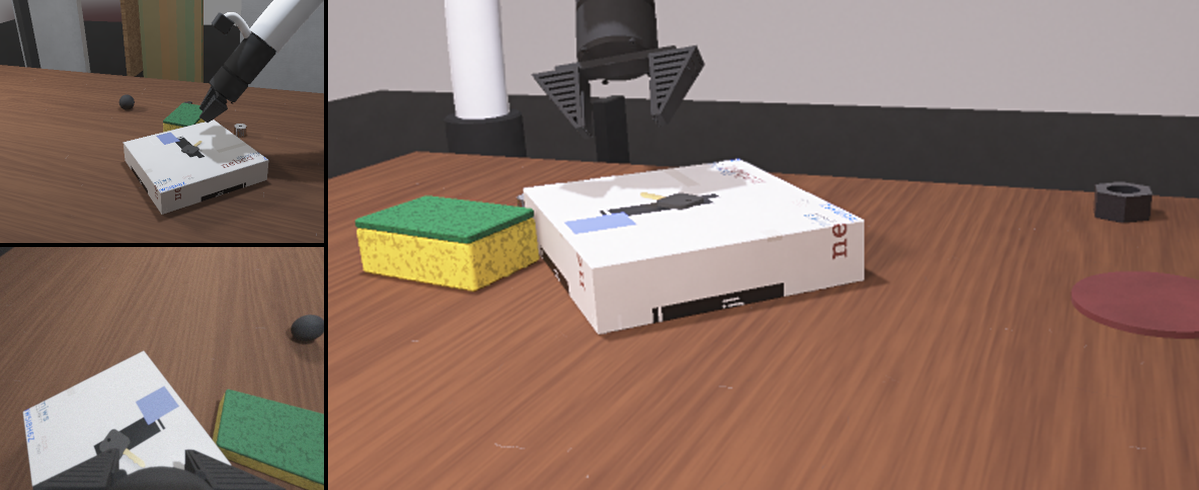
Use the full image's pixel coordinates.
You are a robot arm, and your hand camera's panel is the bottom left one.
(1) How far is it, along the gripper's heading, from the fingertips to the ball, in m? Digits only.
Solution: 0.127
(2) Where is the ball left-right relative to the gripper fingers, and how far, in m? Digits only. Positive means left.
Solution: -0.224
(3) To aim at the ball, must I shift up or down in what my camera sees?
Solution: up
